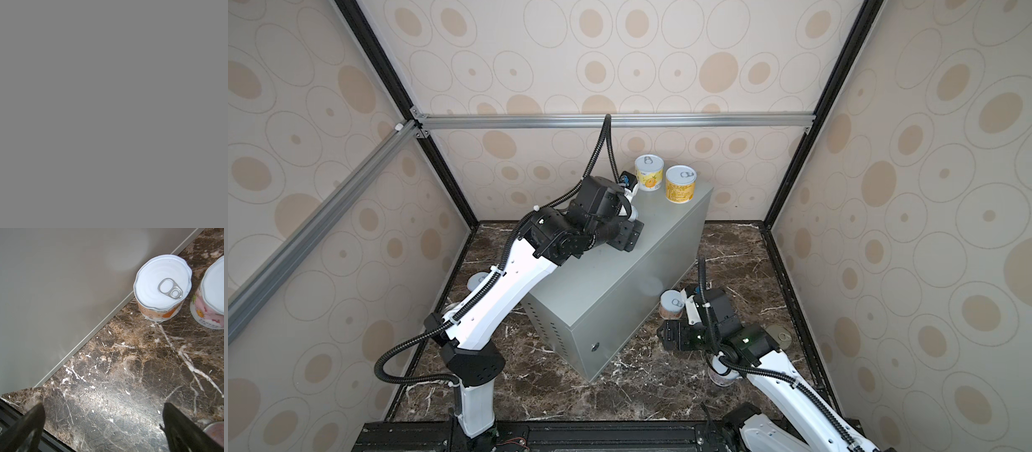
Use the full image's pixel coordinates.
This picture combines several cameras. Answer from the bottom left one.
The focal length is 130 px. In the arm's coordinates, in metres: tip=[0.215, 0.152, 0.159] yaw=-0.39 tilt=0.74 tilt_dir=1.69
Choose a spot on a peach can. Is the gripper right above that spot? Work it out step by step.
Peach can: at (162, 291)
Going straight down, the gripper lands at: (135, 381)
Error right in the picture: about 0.053 m
Error up in the picture: about 0.122 m
Picture right, in the arm's axes = (cos(yaw), sin(yaw)) = (cos(-0.39), sin(-0.39)) = (0.925, -0.380)
Picture up, in the arm's axes = (-sin(yaw), cos(yaw)) = (0.380, 0.925)
Move = error right * picture right + error up * picture up = 0.053 * (0.925, -0.380) + 0.122 * (0.380, 0.925) = (0.095, 0.093) m
Target = tip + move = (0.215, 0.152) + (0.095, 0.093) = (0.310, 0.245) m
Length of the move = sqrt(0.095^2 + 0.093^2) = 0.133 m
Lined up (within 0.02 m)? 0.133 >= 0.02, so no
